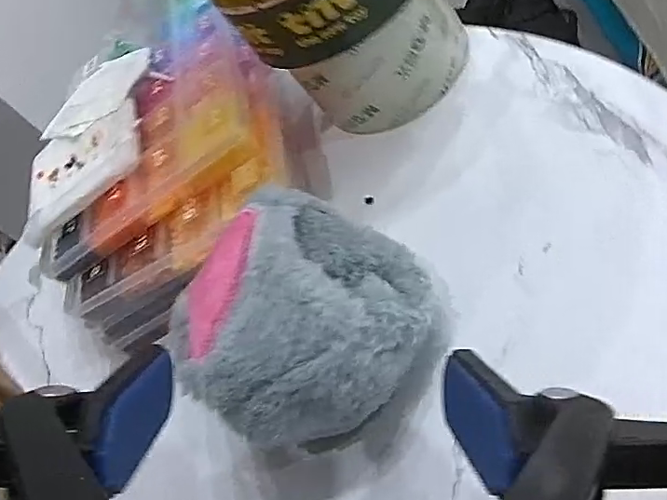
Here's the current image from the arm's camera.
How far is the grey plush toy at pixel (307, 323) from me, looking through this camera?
20.4 cm
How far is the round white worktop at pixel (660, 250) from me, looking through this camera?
20.8 cm
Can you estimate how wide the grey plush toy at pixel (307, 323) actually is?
7.8 cm
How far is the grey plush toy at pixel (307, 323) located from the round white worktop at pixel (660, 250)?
11.8 cm
